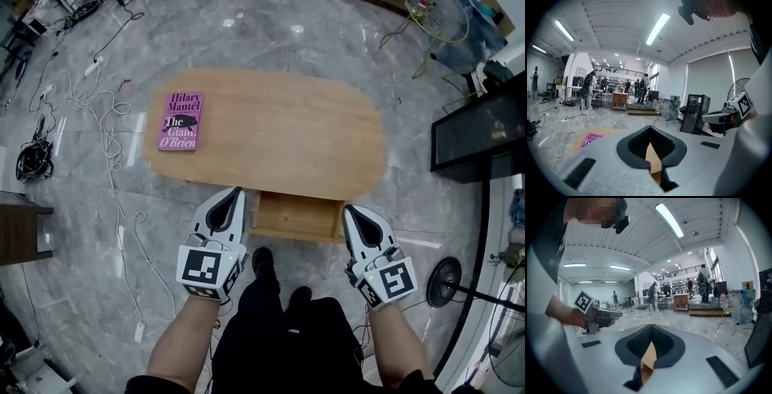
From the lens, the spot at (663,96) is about 3.5 m away.
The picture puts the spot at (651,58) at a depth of 2.7 m.
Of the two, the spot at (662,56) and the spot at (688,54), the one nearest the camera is the spot at (688,54).
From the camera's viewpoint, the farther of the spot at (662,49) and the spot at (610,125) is the spot at (662,49).
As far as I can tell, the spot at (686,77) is 2.2 m from the camera.
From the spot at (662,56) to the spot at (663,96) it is 2.3 m.
